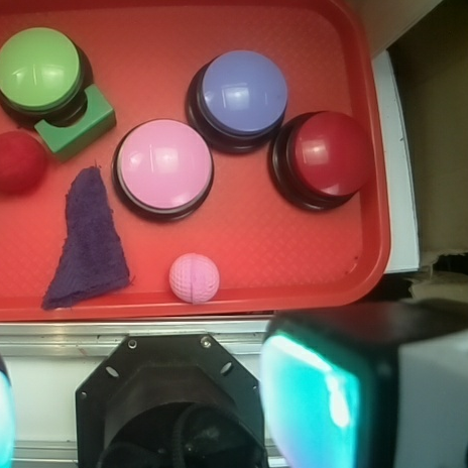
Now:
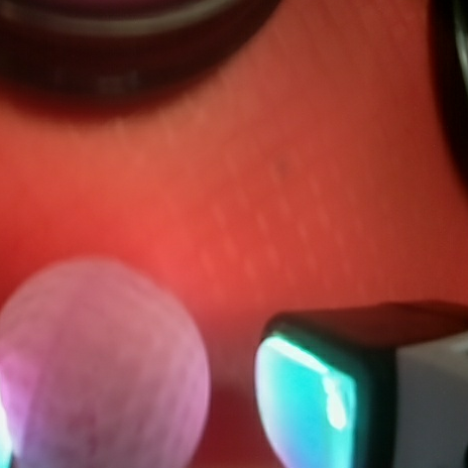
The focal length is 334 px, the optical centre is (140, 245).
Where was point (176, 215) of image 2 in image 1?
[203, 240]
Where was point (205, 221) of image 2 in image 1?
[211, 240]
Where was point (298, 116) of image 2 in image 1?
[232, 204]
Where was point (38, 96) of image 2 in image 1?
[162, 220]
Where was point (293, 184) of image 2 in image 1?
[235, 223]
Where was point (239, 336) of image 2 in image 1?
[231, 271]
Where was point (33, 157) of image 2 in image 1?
[164, 234]
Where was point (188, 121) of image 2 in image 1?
[200, 215]
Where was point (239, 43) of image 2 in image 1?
[209, 191]
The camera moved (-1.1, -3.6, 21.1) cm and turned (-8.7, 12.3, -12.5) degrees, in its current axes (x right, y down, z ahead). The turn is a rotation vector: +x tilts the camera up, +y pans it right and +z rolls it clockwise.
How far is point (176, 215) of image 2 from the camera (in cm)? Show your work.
Same point in image 1: (203, 240)
Lens distortion: small
Corrected for the turn = (203, 240) rotated by (8.7, -12.3, 12.5) degrees = (136, 195)
Shift in x = 136 - 176 = -40 px
Pixels from centre = 136 - 140 = -4 px
Depth = (focal length * move right - pixels from centre * move ahead) / shift = (334 * (-1.1) - (-4) * 21.1) / (-40) = (-367.4 - (-84.4)) / (-40) = -283 / (-40) = 7.1 cm
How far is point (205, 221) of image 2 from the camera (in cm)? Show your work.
Same point in image 1: (211, 240)
Lens distortion: small
Corrected for the turn = (211, 240) rotated by (8.7, -12.3, 12.5) degrees = (144, 197)
Shift in x = 144 - 205 = -61 px
Pixels from centre = 144 - 140 = 4 px
Depth = (focal length * move right - pixels from centre * move ahead) / shift = (334 * (-1.1) - 4 * 21.1) / (-61) = (-367.4 - 84.4) / (-61) = -451.8 / (-61) = 7.4 cm
